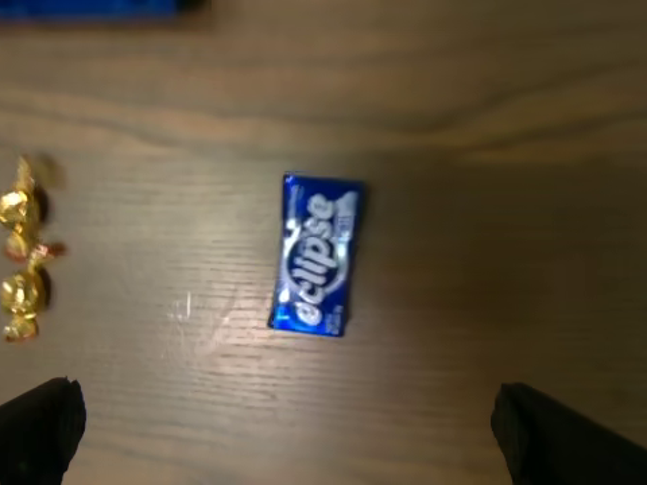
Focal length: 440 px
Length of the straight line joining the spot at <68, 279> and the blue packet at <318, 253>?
Looks like 141mm.
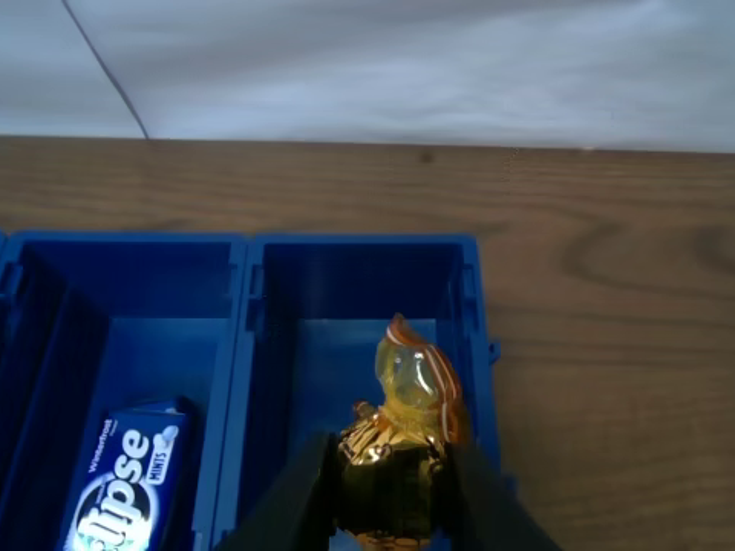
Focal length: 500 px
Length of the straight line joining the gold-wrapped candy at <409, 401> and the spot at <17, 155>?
Looks like 367mm.
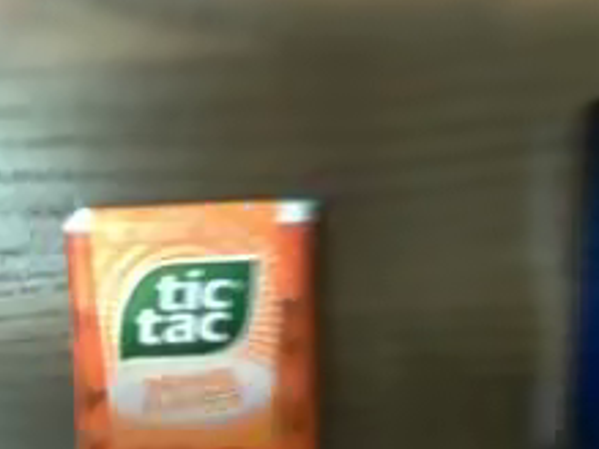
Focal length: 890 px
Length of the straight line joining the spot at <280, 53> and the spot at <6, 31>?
Looks like 48mm.
